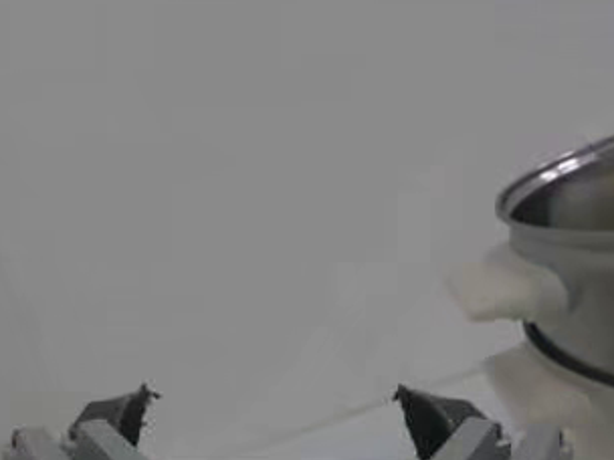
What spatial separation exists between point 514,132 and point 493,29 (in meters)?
0.098

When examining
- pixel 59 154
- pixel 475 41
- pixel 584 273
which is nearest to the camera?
pixel 584 273

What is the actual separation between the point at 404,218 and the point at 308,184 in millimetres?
102

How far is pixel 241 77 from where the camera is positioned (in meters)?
0.612

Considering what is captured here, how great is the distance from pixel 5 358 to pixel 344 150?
0.381m

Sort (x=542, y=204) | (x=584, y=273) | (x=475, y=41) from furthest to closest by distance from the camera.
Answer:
(x=475, y=41), (x=542, y=204), (x=584, y=273)

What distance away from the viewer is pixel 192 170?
0.616m

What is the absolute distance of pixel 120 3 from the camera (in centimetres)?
58.2

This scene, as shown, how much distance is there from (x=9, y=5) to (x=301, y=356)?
1.388ft

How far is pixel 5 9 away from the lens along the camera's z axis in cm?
56.4

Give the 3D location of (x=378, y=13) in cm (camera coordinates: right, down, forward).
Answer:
(6.3, -19.7, 62.7)

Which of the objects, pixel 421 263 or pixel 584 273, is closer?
pixel 584 273

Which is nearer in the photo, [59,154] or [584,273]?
[584,273]

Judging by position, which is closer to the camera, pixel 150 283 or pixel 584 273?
pixel 584 273

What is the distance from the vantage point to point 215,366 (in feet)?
2.131

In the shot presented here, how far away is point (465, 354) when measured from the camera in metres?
0.695

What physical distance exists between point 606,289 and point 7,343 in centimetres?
52.5

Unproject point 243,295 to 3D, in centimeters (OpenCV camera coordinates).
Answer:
(-6.3, 6.4, 64.4)

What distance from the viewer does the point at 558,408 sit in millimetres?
333

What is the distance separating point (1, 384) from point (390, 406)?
386 mm

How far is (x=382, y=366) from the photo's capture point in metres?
0.681

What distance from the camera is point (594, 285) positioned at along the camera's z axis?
0.998 feet

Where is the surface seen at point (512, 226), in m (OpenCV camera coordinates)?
(0.105, -0.001, 0.359)
